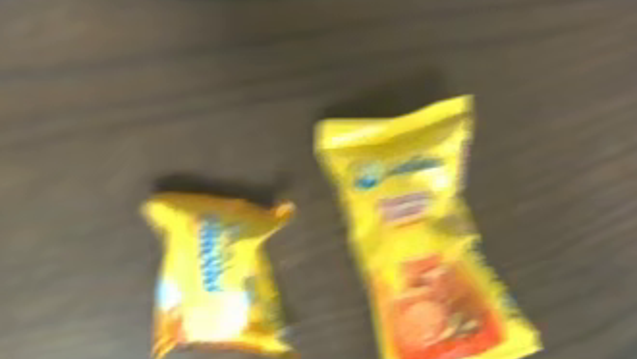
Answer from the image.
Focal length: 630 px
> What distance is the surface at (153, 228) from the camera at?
Looks like 0.28 m.
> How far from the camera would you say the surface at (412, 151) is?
Roughly 0.28 m from the viewpoint.
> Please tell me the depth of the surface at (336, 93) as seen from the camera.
Close to 0.30 m.
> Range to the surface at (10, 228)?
I'd say 0.26 m.
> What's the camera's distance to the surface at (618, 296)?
Maybe 0.32 m.
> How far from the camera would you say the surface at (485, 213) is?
Close to 0.31 m.
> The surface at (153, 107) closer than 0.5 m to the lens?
yes
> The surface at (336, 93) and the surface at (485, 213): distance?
My estimate is 0.09 m.
